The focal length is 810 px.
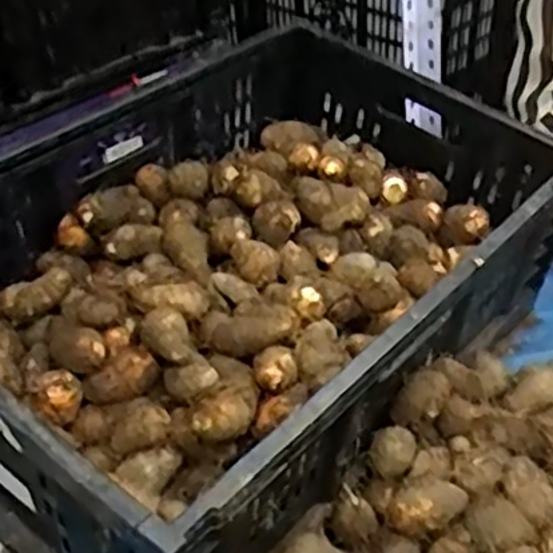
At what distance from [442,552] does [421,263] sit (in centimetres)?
29.8

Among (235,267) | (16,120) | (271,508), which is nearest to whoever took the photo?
(271,508)

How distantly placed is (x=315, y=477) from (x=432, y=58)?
0.580m

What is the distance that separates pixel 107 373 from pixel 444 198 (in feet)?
1.506

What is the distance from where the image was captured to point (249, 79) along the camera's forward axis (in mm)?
974

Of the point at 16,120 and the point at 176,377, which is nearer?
the point at 176,377

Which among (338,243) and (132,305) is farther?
(338,243)

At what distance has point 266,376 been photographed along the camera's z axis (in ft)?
2.135

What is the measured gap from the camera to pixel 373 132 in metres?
0.996

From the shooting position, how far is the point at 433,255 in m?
0.887

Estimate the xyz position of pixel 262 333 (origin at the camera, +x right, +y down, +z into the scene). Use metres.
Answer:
(-0.011, 0.047, 0.669)

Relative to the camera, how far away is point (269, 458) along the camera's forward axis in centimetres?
52.7

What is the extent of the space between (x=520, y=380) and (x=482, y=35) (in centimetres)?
119.1

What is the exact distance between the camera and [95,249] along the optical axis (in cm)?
85.4

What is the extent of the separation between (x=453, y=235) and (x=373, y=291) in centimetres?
17.8

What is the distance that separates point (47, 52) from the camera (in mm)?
1032

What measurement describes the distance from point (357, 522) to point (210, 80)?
1.678 ft

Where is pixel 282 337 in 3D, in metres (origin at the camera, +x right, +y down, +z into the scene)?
(0.006, 0.051, 0.674)

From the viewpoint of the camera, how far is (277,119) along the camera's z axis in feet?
3.401

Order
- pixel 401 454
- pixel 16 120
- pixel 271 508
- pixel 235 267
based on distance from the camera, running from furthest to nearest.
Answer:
pixel 16 120 → pixel 235 267 → pixel 401 454 → pixel 271 508

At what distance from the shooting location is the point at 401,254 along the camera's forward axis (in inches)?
32.77

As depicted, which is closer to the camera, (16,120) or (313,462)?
(313,462)

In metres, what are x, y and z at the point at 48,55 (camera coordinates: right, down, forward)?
(-0.280, -0.272, 1.035)
